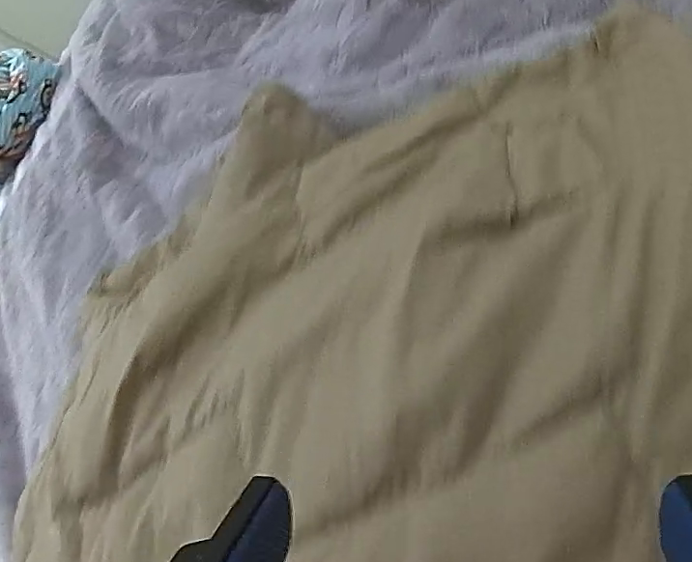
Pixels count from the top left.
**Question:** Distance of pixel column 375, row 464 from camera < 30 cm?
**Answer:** yes

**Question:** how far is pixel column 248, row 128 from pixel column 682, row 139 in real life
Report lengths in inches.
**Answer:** 8.2 in

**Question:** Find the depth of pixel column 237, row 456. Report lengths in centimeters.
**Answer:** 20.5 cm

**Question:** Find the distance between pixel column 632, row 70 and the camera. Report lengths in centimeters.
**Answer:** 19.1 cm

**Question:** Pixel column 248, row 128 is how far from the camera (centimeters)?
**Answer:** 29.8 cm

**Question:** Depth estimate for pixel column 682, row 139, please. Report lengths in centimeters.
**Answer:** 16.4 cm

